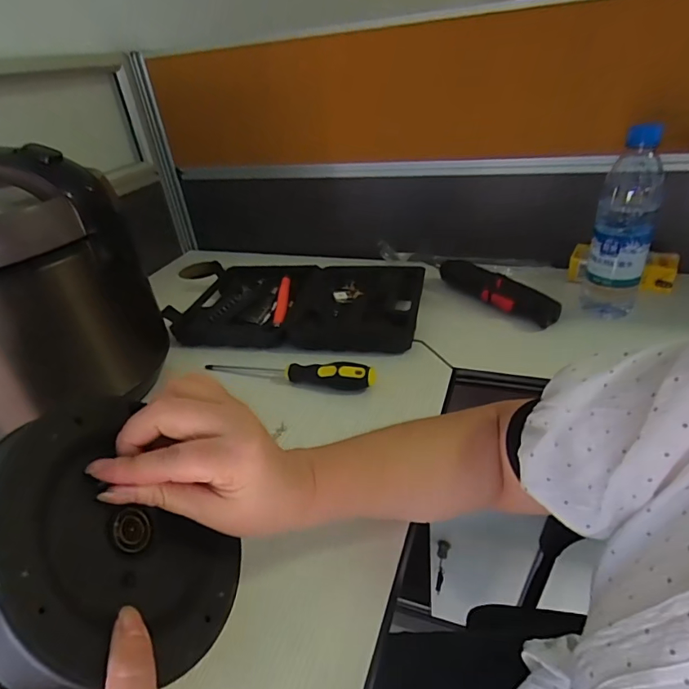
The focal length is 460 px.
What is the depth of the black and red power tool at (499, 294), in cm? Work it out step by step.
Edge pixels: (440, 263), (558, 319)
Physical size parallel to the image plane ≈ 18.3 cm
Size in pixels = √((558 − 440)² + (319 − 263)²) = 131 px
Distance from the camera = focal length × physical size / size in pixels = 460 × 18.3 / 131 = 64.3 cm
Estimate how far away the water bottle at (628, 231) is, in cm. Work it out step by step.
Edge pixels: (648, 123), (603, 314)
Physical size parallel to the image plane ≈ 23.4 cm
Size in pixels = √((648 − 603)² + (314 − 123)²) = 196 px
Distance from the camera = focal length × physical size / size in pixels = 460 × 23.4 / 196 = 54.9 cm
